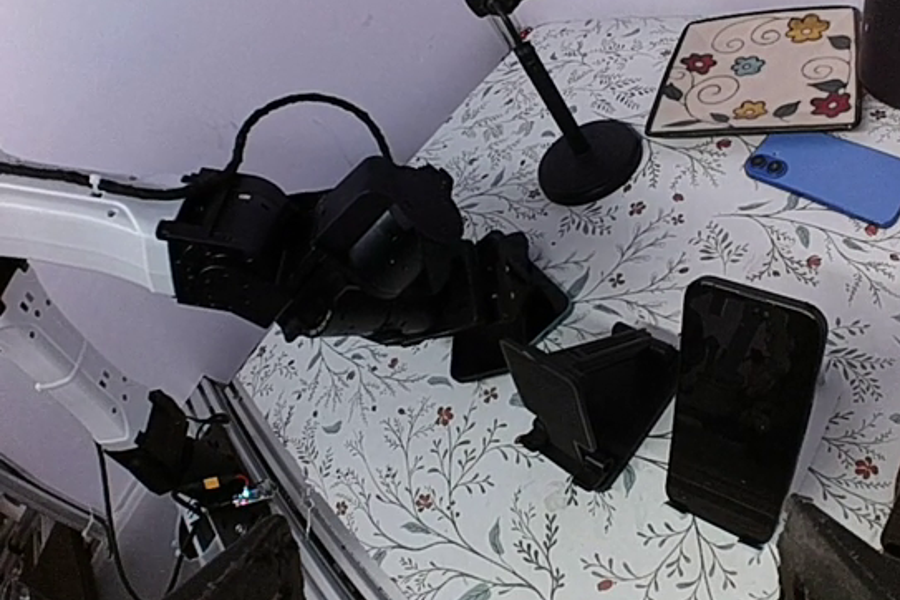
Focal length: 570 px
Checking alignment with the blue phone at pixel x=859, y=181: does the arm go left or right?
right

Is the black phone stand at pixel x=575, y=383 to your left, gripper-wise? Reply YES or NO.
NO

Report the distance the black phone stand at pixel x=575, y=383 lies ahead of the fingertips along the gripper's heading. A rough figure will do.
around 18 cm

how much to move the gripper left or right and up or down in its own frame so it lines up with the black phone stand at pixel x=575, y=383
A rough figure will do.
right 2 cm and down 10 cm

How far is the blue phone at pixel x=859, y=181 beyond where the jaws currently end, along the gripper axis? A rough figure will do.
around 32 cm

